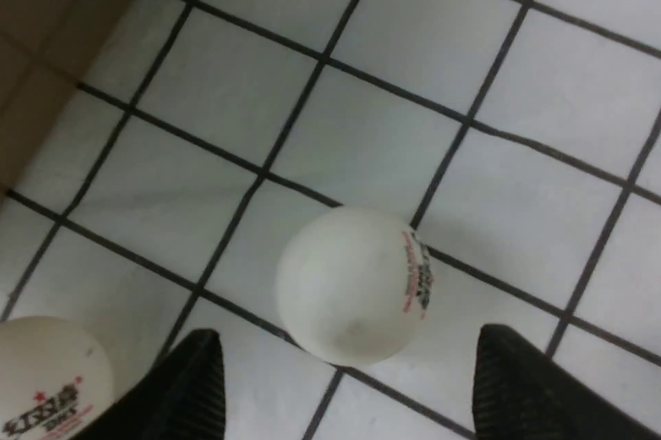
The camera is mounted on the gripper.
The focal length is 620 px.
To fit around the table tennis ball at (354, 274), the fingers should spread 0.039 m.
